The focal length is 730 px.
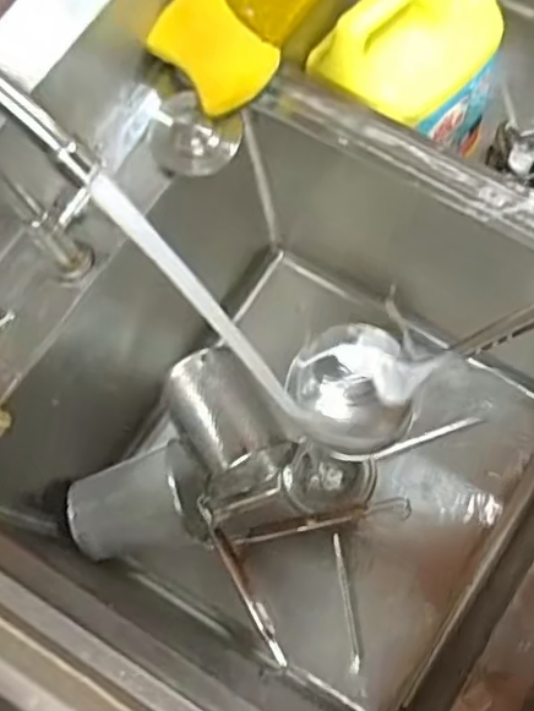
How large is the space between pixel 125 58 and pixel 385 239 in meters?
0.311

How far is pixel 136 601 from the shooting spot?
0.771 metres

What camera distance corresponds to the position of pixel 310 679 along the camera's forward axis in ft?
2.487

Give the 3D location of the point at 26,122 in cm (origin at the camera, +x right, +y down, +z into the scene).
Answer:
(-11.7, -11.2, 40.7)

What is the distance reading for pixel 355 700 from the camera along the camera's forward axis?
745mm

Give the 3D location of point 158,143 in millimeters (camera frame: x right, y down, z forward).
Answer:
(-90, -182, 701)

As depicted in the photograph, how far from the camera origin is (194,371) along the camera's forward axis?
809mm

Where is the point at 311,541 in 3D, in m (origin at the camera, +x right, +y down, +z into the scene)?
(0.056, 0.225, 0.842)

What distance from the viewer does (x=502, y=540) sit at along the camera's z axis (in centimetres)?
82.1

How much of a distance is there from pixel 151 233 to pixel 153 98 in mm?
323

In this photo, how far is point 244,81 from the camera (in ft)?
2.293

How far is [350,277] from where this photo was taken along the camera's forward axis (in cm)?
92.6

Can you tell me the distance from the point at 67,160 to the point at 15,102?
0.034m

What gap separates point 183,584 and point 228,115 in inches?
19.51

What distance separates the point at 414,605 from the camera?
2.585 ft

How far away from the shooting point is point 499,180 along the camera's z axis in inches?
25.85

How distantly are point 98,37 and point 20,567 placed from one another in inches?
18.24
